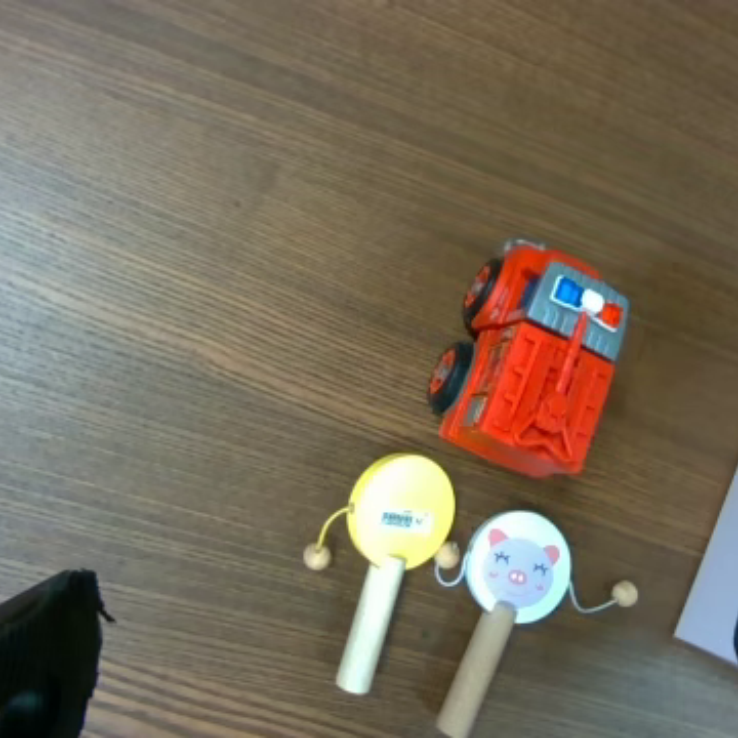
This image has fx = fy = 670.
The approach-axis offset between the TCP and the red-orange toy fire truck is 14.8 centimetres.
